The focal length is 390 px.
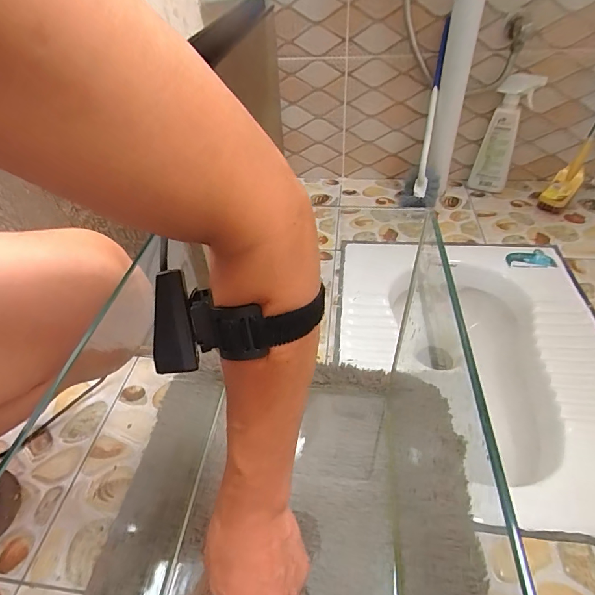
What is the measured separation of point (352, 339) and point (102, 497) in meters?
0.408

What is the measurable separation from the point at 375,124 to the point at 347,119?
0.065 m

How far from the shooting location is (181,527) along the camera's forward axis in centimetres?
43.7

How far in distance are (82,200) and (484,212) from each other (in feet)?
2.894

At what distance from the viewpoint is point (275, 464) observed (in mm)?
294

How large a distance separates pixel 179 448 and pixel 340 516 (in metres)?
0.217

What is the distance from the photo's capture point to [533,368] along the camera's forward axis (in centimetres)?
61.3

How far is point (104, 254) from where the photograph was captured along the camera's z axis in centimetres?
30.6

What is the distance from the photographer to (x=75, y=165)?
0.156m

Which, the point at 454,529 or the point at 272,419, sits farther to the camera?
the point at 454,529

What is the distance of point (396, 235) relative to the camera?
2.767 ft

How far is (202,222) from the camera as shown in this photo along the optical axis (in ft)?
0.644

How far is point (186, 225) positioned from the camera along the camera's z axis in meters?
0.199

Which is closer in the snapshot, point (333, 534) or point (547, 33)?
point (333, 534)

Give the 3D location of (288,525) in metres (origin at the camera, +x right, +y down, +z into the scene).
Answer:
(-0.007, 0.186, 0.321)

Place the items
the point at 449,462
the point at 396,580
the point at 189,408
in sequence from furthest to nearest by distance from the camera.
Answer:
the point at 189,408
the point at 449,462
the point at 396,580

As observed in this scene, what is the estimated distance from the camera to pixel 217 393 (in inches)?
21.82

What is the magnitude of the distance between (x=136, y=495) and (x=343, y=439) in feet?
0.850

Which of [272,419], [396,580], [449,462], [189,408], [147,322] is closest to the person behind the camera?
[272,419]

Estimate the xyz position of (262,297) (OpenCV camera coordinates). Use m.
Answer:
(-0.020, 0.000, 0.231)

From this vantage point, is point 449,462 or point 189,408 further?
point 189,408

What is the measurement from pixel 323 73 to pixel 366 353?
627 mm

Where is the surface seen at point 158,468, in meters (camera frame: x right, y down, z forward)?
(-0.173, 0.214, 0.490)
